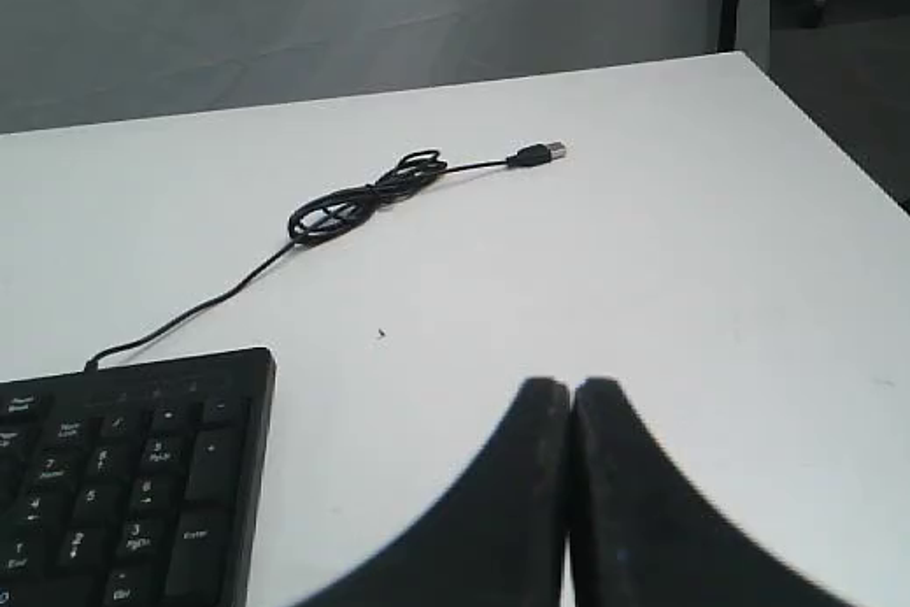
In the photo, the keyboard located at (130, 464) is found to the left of the gripper.
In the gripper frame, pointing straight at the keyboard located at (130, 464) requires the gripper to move down.
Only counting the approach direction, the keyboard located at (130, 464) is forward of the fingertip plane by 6.7 in.
